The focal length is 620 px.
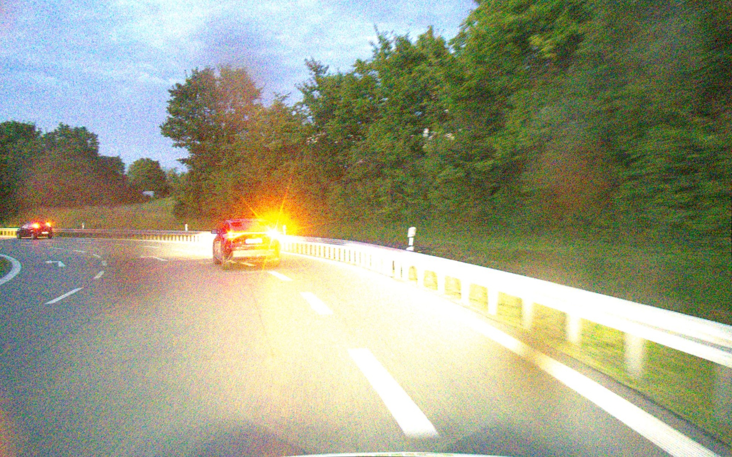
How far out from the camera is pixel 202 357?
7321 mm

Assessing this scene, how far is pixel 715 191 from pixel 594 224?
3486 mm

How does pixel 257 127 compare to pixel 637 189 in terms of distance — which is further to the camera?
pixel 257 127

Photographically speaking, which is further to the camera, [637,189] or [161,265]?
[161,265]

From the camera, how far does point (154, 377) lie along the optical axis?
248 inches

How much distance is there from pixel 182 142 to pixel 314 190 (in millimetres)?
19422

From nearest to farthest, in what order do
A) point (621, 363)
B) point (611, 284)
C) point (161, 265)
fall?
1. point (621, 363)
2. point (611, 284)
3. point (161, 265)

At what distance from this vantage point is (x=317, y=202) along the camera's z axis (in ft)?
118

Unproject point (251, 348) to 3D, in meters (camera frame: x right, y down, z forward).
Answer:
(-1.52, 1.49, 7.77)

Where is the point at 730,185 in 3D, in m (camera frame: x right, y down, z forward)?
(5.82, -0.61, 9.98)

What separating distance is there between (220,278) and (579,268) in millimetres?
10151

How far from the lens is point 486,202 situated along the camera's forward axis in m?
20.1

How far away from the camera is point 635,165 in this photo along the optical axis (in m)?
12.4

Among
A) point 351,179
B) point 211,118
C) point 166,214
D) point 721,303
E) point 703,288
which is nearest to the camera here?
point 721,303

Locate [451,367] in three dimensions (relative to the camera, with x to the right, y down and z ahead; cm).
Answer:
(86, 147, 665)

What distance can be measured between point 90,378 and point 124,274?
14619mm

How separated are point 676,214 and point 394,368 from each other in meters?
7.33

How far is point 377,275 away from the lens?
1695cm

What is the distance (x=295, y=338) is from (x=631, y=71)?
9889mm

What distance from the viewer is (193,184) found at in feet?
158

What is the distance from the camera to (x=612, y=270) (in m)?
10.8

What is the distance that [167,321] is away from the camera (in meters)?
9.98

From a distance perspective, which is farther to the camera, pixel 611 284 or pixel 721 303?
pixel 611 284
